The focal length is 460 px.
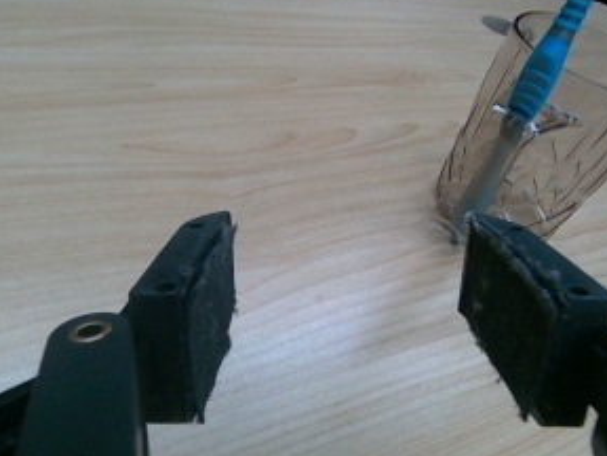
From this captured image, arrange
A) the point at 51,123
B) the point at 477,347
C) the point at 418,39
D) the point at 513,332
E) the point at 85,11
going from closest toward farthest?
the point at 513,332, the point at 477,347, the point at 51,123, the point at 85,11, the point at 418,39

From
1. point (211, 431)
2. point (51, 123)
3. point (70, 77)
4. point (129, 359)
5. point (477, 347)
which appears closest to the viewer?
point (129, 359)

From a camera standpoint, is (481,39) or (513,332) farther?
(481,39)

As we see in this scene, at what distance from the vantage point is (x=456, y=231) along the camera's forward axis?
0.748 ft

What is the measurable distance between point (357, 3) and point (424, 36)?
0.076 m

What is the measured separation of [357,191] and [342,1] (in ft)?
0.880

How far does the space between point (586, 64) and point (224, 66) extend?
0.727 feet

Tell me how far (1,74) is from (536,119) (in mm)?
287

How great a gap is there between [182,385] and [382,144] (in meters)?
0.245

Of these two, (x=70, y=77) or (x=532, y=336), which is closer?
(x=532, y=336)

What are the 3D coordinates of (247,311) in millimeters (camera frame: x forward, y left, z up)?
(195, 24, -35)

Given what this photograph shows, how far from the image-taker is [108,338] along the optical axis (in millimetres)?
65

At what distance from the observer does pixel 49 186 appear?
218mm

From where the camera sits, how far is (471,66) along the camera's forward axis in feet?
1.317

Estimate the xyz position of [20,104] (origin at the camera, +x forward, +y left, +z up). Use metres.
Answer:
(0.250, 0.156, 0.068)

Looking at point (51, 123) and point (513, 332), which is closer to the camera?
point (513, 332)

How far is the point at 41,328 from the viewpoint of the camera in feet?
0.564

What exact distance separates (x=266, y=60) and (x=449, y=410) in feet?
0.867

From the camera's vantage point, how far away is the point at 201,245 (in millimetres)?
86

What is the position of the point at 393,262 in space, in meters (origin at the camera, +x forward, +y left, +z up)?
(0.229, -0.045, -0.017)

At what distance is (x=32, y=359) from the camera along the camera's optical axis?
0.164 metres

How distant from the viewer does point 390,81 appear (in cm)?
35.2

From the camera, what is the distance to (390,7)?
455 mm
